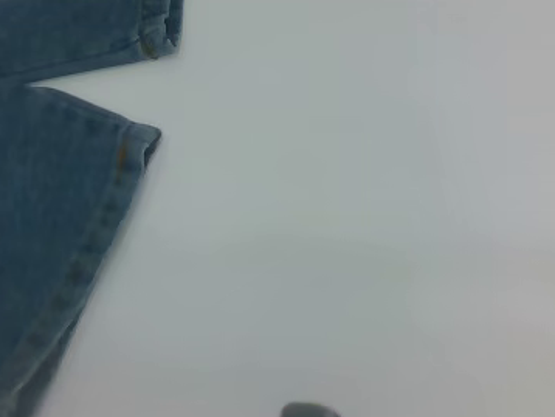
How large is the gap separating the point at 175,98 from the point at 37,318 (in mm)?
154

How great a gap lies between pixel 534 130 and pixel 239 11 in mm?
183

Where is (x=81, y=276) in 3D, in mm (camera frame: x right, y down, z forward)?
(-98, 34, 464)

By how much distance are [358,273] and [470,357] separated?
0.216 feet

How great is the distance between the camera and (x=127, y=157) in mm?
504

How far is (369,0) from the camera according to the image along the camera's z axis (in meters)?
0.574

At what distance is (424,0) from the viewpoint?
0.575 metres

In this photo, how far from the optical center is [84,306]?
45.7 cm

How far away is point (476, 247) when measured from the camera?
483 millimetres

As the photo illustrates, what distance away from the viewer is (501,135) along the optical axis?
521 mm

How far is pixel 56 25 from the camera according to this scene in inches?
21.72

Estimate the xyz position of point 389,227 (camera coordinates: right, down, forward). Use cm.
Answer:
(5.7, 1.0, 48.8)

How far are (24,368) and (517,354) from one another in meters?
0.230

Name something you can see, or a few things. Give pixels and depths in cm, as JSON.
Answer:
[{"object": "leg hems", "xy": [79, 286], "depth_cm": 46.1}]

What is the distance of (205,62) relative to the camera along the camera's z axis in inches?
21.53
